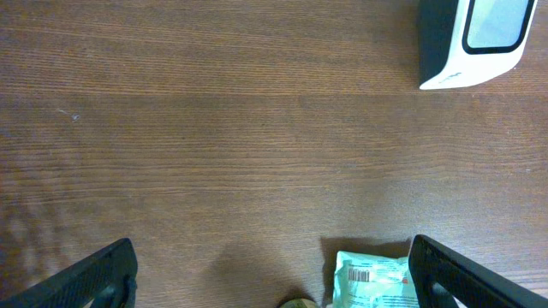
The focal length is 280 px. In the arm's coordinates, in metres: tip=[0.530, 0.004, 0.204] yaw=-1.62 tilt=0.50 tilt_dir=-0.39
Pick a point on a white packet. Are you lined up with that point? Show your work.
White packet: at (373, 281)
Spot straight below the gripper: (239, 186)
Offset right in the image: about 0.148 m
Offset up in the image: about -0.104 m
Image right, in the arm's axes = (cos(yaw), sin(yaw)) = (cos(-1.62), sin(-1.62)) = (-0.049, -0.999)
Image up, in the arm's axes = (-sin(yaw), cos(yaw)) = (0.999, -0.049)
Move = offset right * image right + offset up * image up = 0.148 * (-0.049, -0.999) + (-0.104) * (0.999, -0.049) = (-0.111, -0.143) m
Target = tip + move = (0.530, 0.004) + (-0.111, -0.143) = (0.419, -0.139) m
Length of the move = sqrt((-0.111)^2 + (-0.143)^2) = 0.181 m
Lined up (within 0.02 m)? 0.181 >= 0.02, so no
